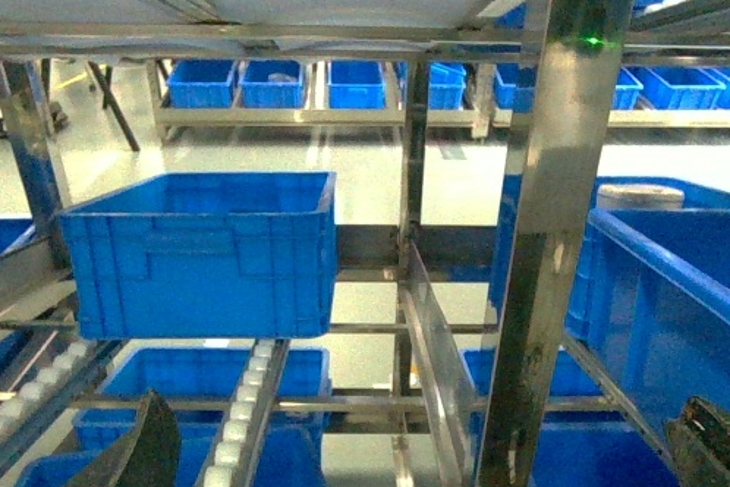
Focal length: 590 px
the larger blue crate at (713, 301) side relative to gripper (left/right): right
forward gap from the fingertips along the tool axis to the larger blue crate at (713, 301) (centimeters): 29.3
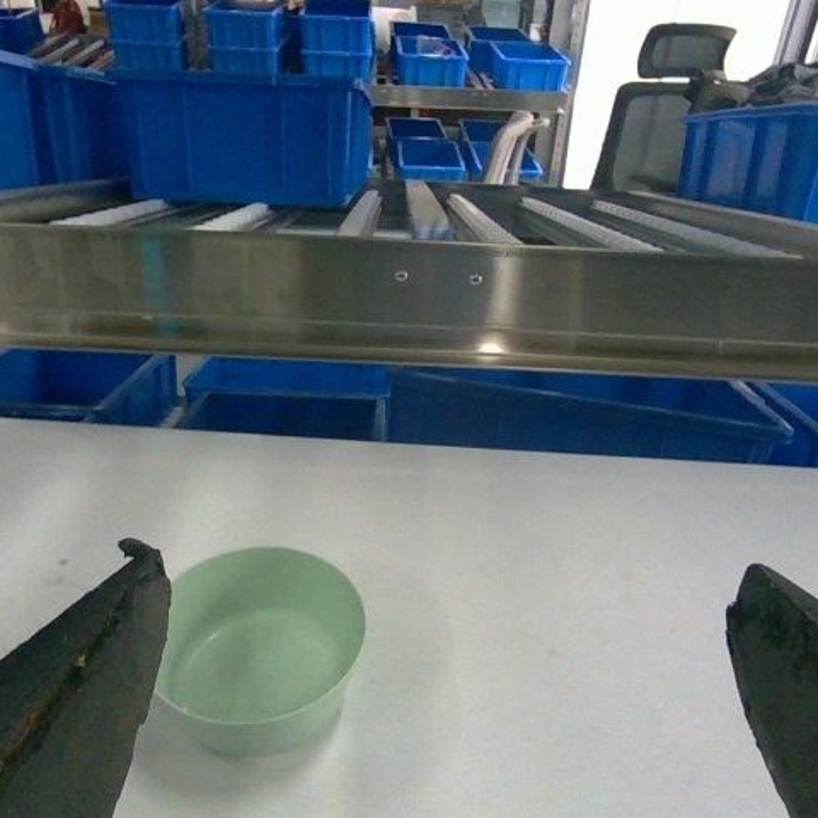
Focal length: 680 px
the green bowl side relative to gripper (left/right): left
forward gap from the fingertips along the tool axis to the green bowl (centimeters): 22.3
